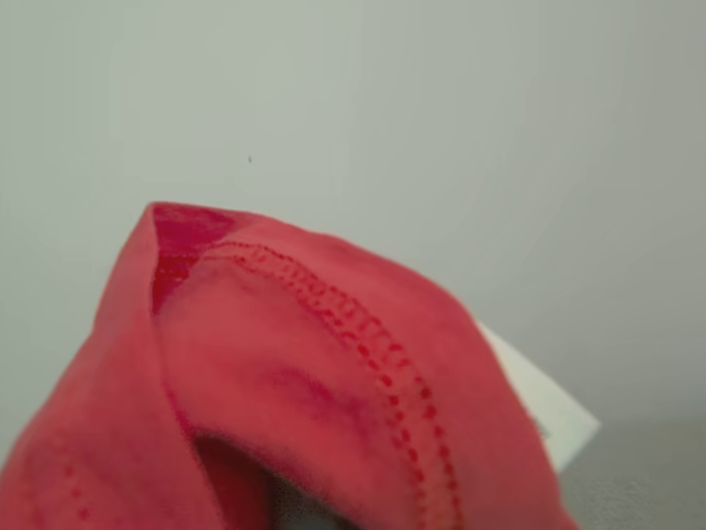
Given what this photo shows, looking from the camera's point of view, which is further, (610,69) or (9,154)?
(610,69)

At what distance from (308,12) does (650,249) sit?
582mm

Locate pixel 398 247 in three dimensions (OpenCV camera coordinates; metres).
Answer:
(0.058, -0.023, 0.698)

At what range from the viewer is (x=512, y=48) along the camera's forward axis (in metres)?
0.658

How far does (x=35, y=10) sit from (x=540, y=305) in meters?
0.766

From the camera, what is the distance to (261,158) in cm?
62.0

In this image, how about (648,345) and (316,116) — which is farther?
(648,345)

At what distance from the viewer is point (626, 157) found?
0.741 meters

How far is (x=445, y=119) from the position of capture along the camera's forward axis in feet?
2.179

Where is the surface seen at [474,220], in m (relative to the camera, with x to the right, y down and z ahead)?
(0.159, -0.060, 0.715)

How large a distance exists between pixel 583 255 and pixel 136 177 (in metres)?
0.622

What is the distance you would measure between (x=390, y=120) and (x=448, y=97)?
0.259ft

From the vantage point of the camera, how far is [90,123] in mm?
555

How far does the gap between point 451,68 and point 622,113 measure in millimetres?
244

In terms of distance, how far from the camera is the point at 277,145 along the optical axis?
2.037 ft

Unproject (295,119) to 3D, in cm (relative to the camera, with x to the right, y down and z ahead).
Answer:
(-7.2, -18.2, 61.7)

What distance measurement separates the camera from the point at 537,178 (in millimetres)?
719

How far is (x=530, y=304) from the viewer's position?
0.774 metres

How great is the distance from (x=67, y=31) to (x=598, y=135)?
685 mm

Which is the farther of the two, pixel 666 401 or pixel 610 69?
pixel 666 401

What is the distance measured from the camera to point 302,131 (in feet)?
2.047

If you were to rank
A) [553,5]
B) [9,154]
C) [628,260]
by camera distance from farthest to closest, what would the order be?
[628,260], [553,5], [9,154]

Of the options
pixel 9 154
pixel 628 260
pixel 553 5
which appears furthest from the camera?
pixel 628 260
